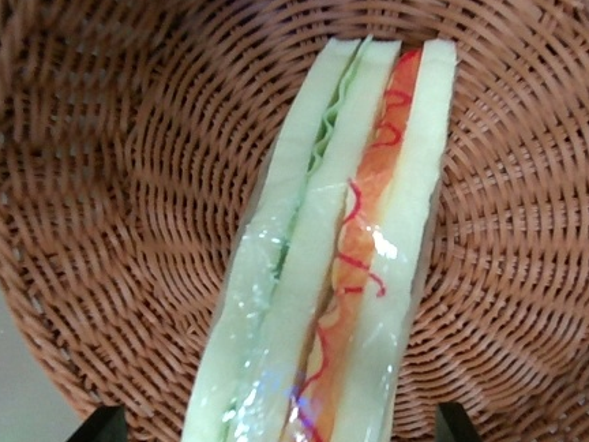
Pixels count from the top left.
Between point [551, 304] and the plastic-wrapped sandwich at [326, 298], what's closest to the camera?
The plastic-wrapped sandwich at [326, 298].
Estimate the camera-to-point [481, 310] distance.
21 cm.
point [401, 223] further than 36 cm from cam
Nope.
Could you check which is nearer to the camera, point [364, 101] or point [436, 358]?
Point [364, 101].
